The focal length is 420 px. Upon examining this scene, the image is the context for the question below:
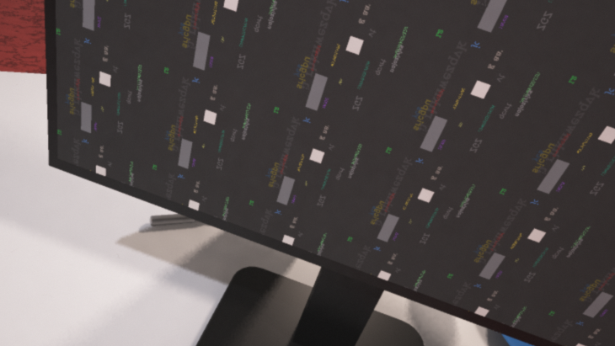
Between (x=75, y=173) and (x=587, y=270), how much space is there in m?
0.405

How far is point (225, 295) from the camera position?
0.432 meters

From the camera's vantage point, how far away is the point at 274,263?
504mm

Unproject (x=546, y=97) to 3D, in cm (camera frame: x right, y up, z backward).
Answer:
(14.4, 4.6, -24.5)

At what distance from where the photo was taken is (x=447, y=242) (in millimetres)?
307

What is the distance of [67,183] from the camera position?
52.1cm

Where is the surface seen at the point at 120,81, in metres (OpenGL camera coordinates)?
(-0.135, 0.067, -0.302)

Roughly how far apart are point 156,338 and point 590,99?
388 millimetres

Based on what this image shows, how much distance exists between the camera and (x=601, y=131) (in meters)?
0.248

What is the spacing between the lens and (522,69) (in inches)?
9.49

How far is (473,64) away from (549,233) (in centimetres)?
13.4

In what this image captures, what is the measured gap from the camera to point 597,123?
9.69 inches

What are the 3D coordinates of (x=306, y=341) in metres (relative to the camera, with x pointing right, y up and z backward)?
(-0.001, -0.162, -0.404)

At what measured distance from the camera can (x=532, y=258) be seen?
0.981 ft

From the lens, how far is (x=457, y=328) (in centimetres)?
49.7

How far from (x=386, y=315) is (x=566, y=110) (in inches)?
12.05
